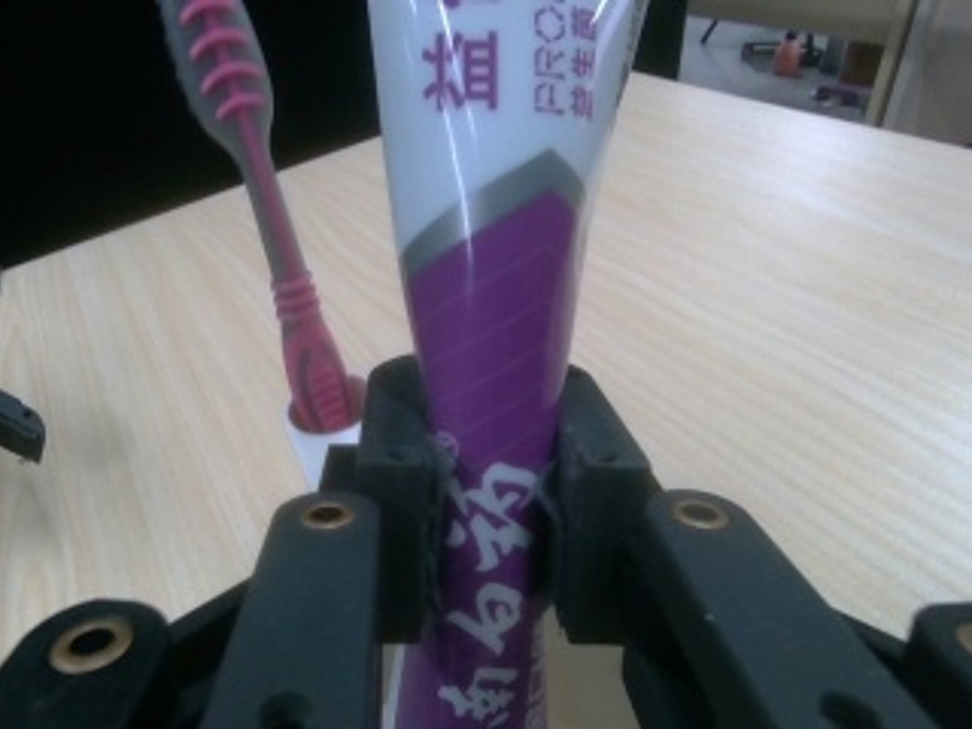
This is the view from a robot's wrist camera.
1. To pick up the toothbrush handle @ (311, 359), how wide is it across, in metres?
0.011 metres.
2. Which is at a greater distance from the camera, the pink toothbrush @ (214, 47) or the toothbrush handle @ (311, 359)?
The toothbrush handle.
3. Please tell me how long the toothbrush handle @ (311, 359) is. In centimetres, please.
2.8 centimetres.
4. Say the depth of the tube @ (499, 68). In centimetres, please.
7.2 centimetres.
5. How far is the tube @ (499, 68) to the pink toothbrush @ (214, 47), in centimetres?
5.0 centimetres.
